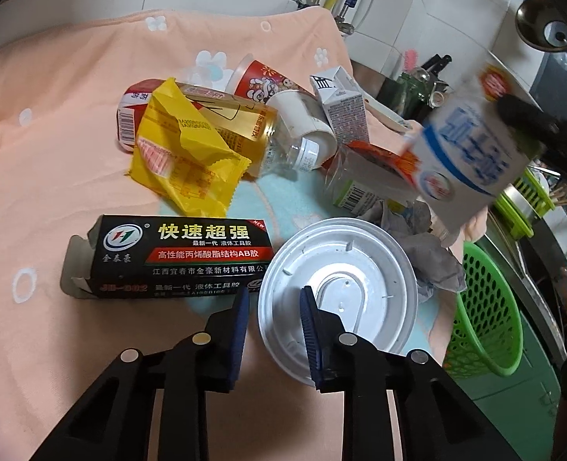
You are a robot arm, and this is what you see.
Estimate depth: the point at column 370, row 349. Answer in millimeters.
Somewhere near 70 mm.
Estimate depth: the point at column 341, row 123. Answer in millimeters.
Somewhere near 225 mm.
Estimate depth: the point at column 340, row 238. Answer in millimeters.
Somewhere near 137 mm.
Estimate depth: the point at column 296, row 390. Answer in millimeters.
Somewhere near 110 mm.
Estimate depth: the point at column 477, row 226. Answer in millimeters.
Somewhere near 367 mm.
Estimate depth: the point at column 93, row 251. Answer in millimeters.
Somewhere near 101 mm.
